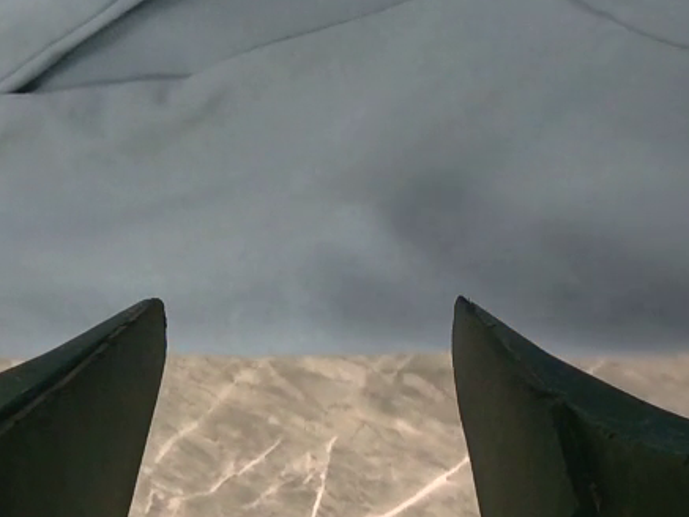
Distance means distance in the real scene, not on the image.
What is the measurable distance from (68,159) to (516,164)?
173mm

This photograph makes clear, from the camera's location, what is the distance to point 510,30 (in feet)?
0.554

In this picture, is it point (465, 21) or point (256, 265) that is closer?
point (465, 21)

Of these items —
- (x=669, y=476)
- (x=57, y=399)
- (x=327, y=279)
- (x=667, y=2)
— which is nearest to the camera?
(x=669, y=476)

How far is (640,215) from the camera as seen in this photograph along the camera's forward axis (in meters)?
0.175

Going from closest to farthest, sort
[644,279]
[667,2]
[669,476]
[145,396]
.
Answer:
[669,476] < [145,396] < [667,2] < [644,279]

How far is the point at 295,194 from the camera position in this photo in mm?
212

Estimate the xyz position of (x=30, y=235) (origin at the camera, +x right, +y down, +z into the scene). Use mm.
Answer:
(-138, -10, 268)

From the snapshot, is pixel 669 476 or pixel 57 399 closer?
pixel 669 476

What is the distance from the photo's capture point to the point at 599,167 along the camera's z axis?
0.571ft

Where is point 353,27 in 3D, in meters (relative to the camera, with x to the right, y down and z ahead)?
(0.003, -0.069, 0.184)

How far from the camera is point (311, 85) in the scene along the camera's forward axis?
19.6cm

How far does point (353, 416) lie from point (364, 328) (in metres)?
0.040

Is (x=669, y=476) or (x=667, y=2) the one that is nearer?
(x=669, y=476)

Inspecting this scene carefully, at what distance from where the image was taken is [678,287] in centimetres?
17.9

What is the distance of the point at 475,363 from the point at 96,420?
72 mm

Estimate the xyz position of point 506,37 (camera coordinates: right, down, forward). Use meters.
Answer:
(0.045, -0.061, 0.170)

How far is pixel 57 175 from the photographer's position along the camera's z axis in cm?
24.9

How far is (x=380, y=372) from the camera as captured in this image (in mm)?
228

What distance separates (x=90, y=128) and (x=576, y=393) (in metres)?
0.206

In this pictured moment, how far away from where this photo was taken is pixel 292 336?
23.6 centimetres

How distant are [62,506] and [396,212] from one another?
0.441ft

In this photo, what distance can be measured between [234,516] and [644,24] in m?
0.255
